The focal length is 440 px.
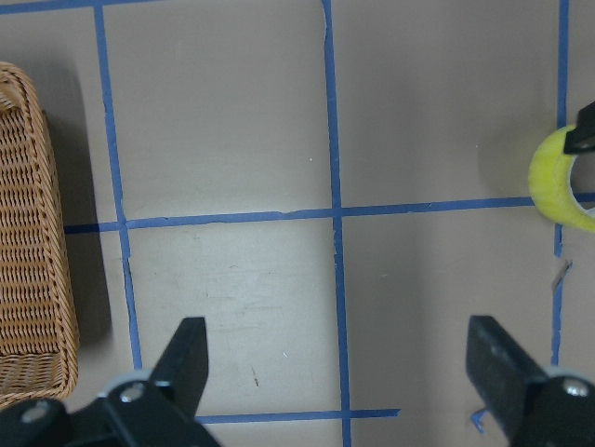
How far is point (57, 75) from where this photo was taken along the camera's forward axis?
0.470 metres

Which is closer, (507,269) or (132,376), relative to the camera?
(507,269)

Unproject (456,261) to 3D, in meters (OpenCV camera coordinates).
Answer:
(0.167, 0.044, 0.483)

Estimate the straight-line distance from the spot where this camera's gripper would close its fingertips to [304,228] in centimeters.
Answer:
32.7

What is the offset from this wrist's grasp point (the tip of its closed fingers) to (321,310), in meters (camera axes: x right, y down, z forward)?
(0.007, 0.062, 0.337)

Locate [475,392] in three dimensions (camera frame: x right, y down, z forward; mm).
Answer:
(198, 198, 504)

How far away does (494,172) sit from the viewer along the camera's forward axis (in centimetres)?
46.9

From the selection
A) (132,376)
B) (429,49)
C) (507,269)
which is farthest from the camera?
(132,376)

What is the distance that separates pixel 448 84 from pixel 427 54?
3.8 cm

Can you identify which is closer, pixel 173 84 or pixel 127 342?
pixel 173 84

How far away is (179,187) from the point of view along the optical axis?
48.3 centimetres

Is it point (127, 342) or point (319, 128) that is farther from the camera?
point (127, 342)

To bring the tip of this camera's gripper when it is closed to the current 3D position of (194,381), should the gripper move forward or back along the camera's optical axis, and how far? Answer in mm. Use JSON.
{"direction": "back", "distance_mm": 31}

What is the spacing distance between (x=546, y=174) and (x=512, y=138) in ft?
0.181

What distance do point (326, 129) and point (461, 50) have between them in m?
0.161

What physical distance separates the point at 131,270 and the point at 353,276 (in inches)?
9.98

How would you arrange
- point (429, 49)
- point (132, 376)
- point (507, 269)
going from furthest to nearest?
1. point (132, 376)
2. point (507, 269)
3. point (429, 49)

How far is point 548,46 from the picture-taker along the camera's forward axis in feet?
1.472

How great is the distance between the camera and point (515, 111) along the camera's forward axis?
45.9 centimetres

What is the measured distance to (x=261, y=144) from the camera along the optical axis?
473 millimetres

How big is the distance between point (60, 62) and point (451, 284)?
19.33 inches

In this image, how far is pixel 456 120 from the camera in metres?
0.463

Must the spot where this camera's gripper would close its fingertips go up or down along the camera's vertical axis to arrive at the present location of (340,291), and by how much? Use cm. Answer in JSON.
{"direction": "down", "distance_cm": 3.9}

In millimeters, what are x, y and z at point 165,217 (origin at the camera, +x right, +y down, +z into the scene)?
(-157, -5, 489)

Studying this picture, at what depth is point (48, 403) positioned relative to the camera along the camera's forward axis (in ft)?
0.317

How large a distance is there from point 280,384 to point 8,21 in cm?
49.9

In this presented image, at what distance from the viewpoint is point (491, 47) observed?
451mm
